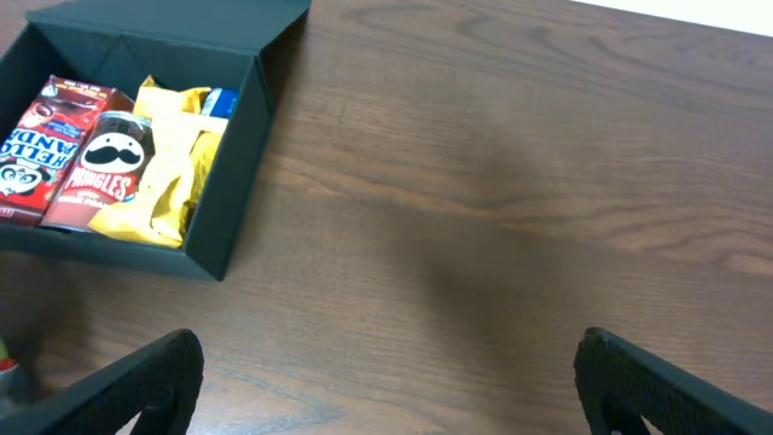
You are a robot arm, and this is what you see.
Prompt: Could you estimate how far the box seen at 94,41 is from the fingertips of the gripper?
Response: Distance is 15.9 in.

